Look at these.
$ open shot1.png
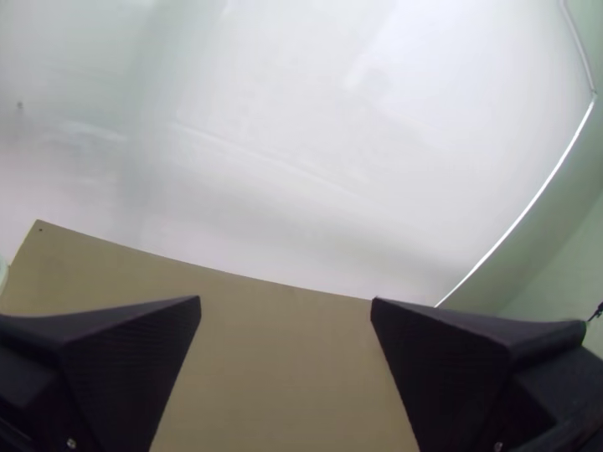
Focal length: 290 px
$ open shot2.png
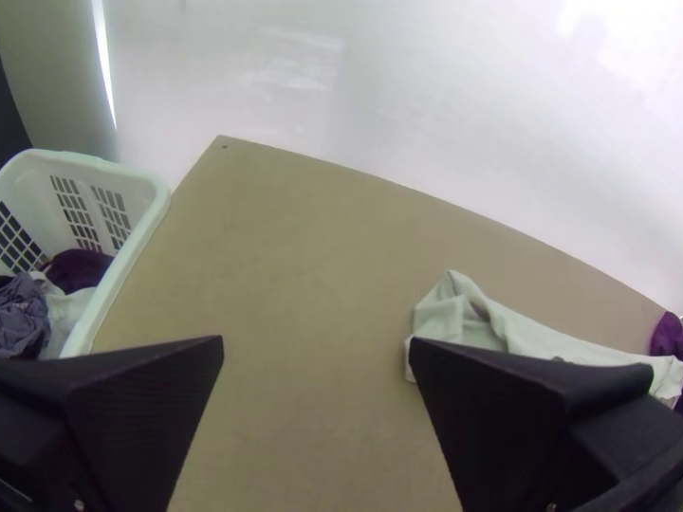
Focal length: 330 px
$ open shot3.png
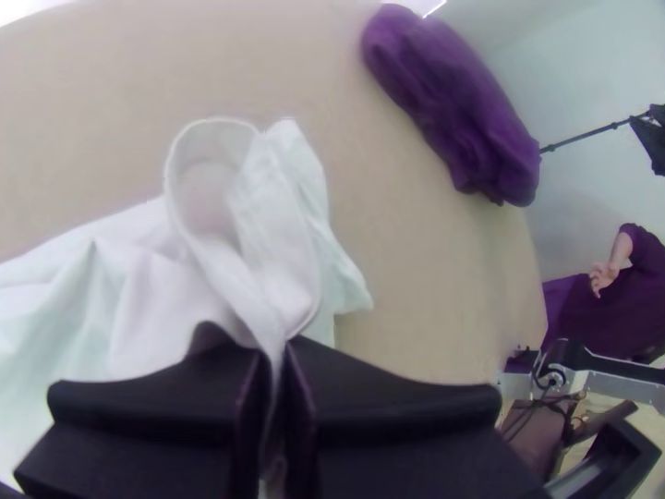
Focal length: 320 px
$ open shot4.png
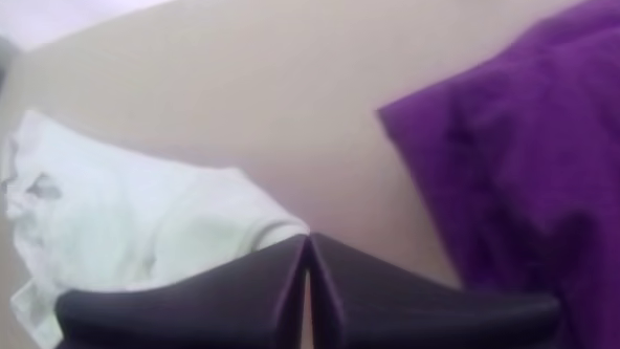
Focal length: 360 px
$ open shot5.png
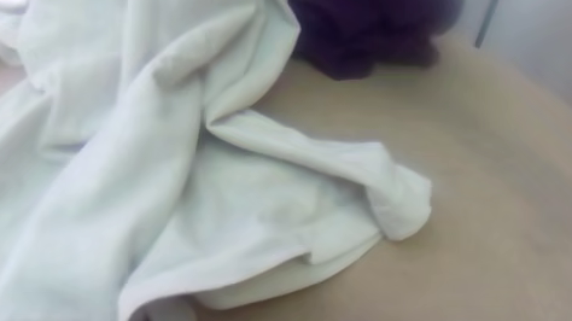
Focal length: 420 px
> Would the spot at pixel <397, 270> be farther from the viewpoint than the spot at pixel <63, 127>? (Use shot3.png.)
yes
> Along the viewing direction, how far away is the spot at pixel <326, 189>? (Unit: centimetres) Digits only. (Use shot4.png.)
22.8
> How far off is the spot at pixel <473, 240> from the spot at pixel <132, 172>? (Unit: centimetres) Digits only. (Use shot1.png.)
114.4
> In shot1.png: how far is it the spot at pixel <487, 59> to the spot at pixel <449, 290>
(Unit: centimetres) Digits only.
97.3
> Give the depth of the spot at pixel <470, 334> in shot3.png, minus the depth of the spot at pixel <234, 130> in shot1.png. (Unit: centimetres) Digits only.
-14.6
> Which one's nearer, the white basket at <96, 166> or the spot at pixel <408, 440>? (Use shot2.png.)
spot at pixel <408, 440>
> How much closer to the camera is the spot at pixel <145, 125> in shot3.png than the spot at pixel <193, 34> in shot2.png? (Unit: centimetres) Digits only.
22.9
